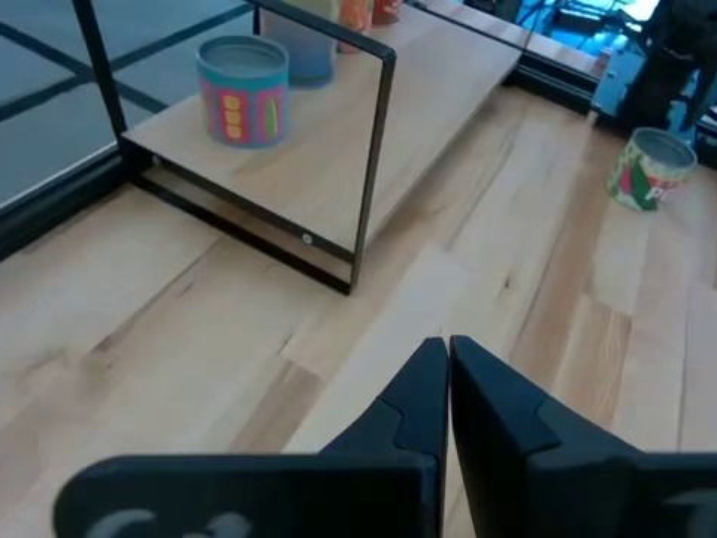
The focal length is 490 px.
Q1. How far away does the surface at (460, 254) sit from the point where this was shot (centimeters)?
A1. 39.6 centimeters

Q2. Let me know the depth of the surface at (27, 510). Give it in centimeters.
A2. 24.6 centimeters

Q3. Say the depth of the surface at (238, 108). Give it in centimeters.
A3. 35.1 centimeters

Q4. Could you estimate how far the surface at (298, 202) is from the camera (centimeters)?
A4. 34.5 centimeters

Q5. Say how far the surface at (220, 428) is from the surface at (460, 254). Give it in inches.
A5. 8.8 inches

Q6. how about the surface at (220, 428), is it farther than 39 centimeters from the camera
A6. no

